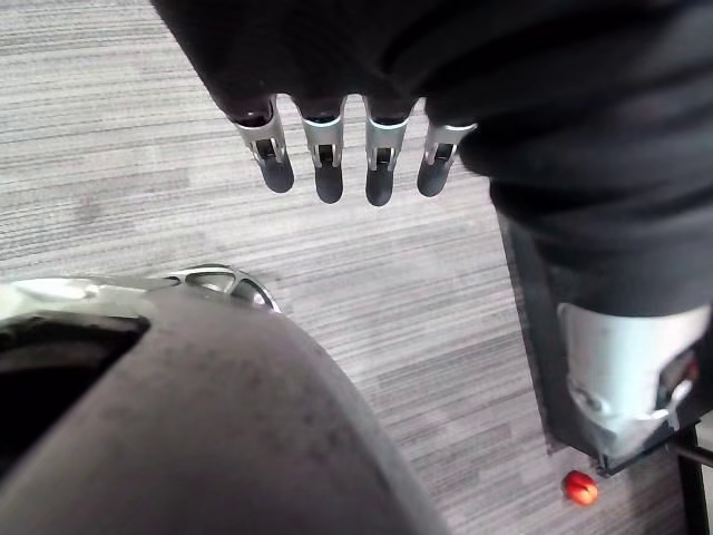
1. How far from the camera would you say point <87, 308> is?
15.1 centimetres
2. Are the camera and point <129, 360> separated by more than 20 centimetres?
No
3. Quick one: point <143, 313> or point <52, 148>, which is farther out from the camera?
Point <52, 148>
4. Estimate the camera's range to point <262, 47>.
7.1 centimetres
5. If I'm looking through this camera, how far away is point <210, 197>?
55.9 centimetres
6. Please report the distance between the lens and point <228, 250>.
56.7 centimetres
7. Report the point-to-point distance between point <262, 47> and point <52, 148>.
63.6 centimetres
